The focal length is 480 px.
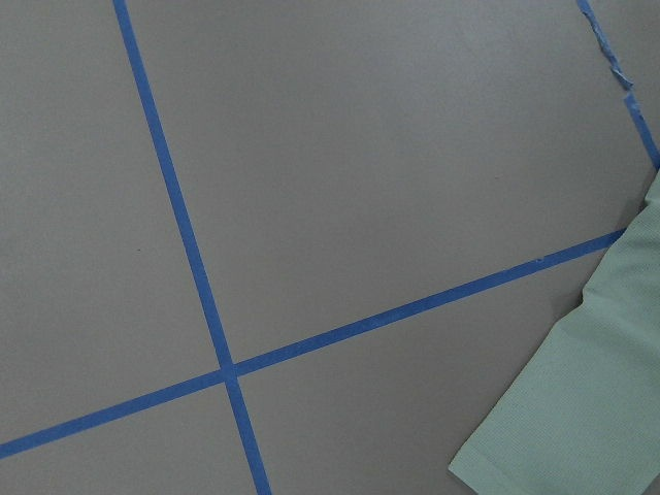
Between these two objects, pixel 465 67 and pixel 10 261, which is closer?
pixel 10 261

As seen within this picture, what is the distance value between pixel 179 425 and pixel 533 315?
11.31 inches

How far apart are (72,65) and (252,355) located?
0.286 metres

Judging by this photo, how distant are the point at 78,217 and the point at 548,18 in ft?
1.447

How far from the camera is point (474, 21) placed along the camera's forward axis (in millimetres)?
430

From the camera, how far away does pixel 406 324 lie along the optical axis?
37.8 cm

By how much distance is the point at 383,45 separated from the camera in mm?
421

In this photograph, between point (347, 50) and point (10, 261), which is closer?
point (10, 261)

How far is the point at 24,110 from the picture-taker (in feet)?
1.292

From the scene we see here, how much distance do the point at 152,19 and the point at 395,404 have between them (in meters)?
0.381

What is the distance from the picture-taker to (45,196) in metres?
0.382

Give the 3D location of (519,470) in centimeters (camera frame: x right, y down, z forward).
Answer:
(14.2, 16.6, 36.1)

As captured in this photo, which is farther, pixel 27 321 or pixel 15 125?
pixel 15 125

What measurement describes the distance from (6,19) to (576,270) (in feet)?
1.725

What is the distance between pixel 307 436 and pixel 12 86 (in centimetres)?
37.3

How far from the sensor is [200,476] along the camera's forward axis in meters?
0.351

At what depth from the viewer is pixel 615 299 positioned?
38.5cm

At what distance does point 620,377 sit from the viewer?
0.375 metres

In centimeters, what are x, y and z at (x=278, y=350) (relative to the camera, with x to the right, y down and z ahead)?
(-4.0, 7.7, 37.0)

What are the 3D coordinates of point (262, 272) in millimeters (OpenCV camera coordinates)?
(-54, 18, 380)

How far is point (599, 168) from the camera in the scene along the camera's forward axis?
1.346ft
